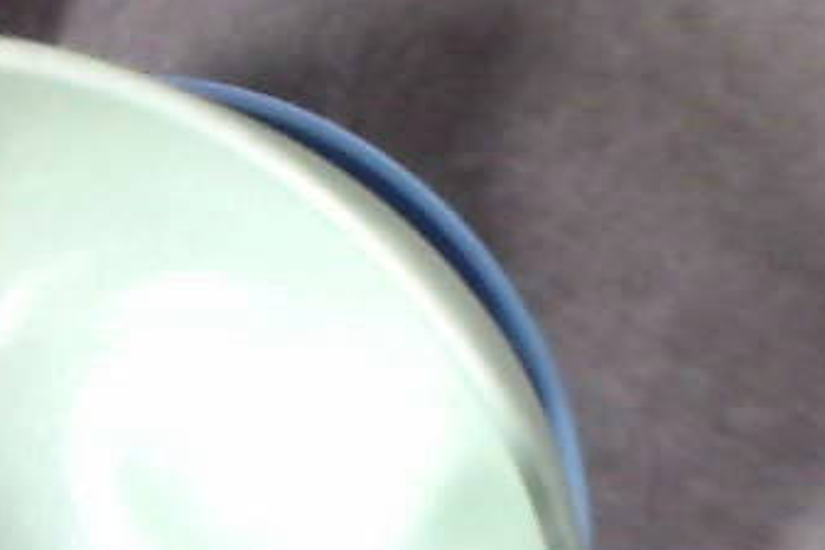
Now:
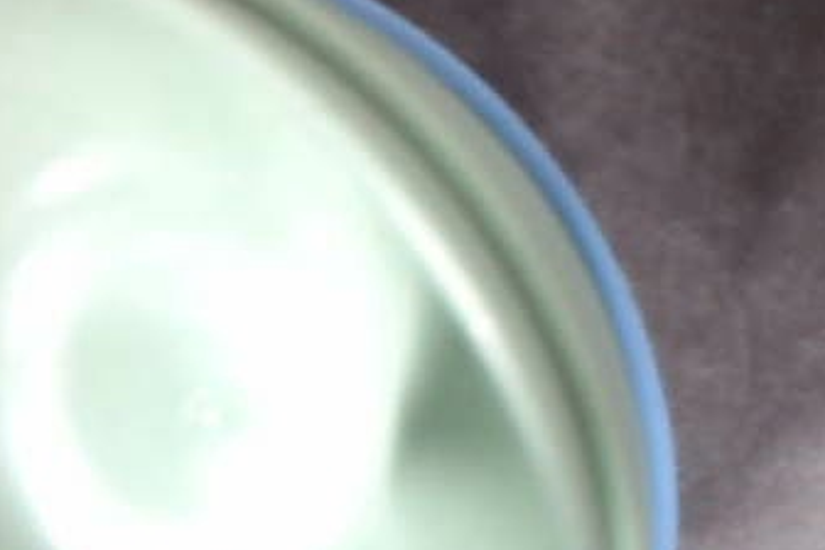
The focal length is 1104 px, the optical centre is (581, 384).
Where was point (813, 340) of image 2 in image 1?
[700, 482]
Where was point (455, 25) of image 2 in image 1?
[445, 189]
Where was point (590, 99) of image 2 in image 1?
[546, 264]
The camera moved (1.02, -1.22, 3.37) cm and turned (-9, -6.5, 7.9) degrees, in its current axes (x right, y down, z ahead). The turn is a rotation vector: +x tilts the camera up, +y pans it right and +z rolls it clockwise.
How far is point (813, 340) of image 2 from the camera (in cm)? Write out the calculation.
Match in image 1: (700, 482)
Lens distortion: small
Without the rotation = (700, 482) rotated by (9, 6.5, -7.9) degrees = (829, 282)
Shift in y = 282 - 340 = -58 px
Pixels from centre = 282 - 384 = -102 px
Depth = (focal length · move down - pixels from centre · move ahead) / shift = (1104 · (-1.22) - (-102) · 3.37) / (-58) = (-1346.88 - (-343.74)) / (-58) = -1003.14 / (-58) = 17.3 cm
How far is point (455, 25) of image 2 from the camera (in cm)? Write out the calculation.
Match in image 1: (445, 189)
Lens distortion: small
Without the rotation = (445, 189) rotated by (9, 6.5, -7.9) degrees = (529, 19)
Shift in x = 529 - 455 = 74 px
Pixels from centre = 529 - 581 = -52 px
Depth = (focal length · move right - pixels from centre · move ahead) / shift = (1104 · 1.02 - (-52) · 3.37) / 74 = (1126.08 - (-175.24)) / 74 = 1301.32 / 74 = 17.6 cm
